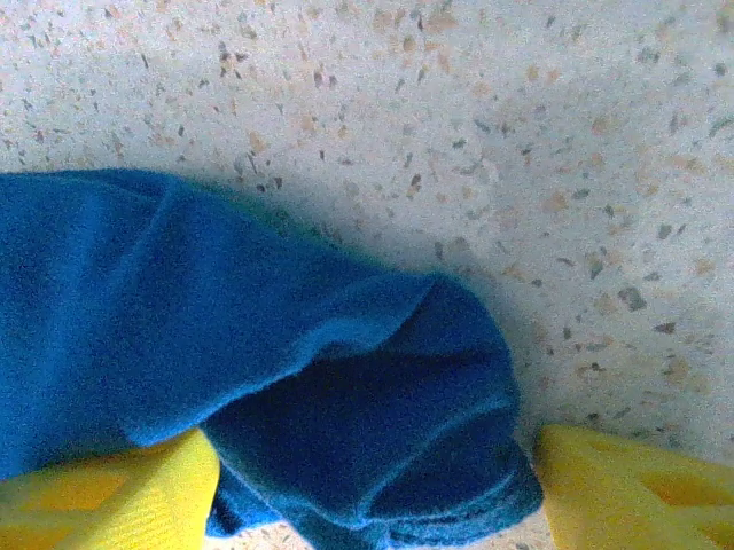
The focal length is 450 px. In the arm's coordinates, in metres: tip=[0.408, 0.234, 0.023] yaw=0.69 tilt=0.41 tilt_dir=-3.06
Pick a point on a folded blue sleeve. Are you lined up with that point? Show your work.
Folded blue sleeve: at (379, 424)
Spot straight below the gripper: (375, 446)
Offset right in the image ≈ 0.004 m
Offset up in the image ≈ 0.010 m
Image right, in the arm's axes = (cos(yaw), sin(yaw)) = (cos(0.69), sin(0.69)) = (0.771, 0.637)
Image up, in the arm's axes = (-sin(yaw), cos(yaw)) = (-0.637, 0.771)
Move = offset right · image right + offset up · image up = 0.004 · (0.771, 0.637) + 0.010 · (-0.637, 0.771) = (-0.003, 0.010) m
Target = tip + move = (0.408, 0.234) + (-0.003, 0.010) = (0.405, 0.244) m
Distance to move = √((-0.003)² + 0.010²) = 0.010 m
Lined up (within 0.02 m)? 0.010 < 0.02, so yes
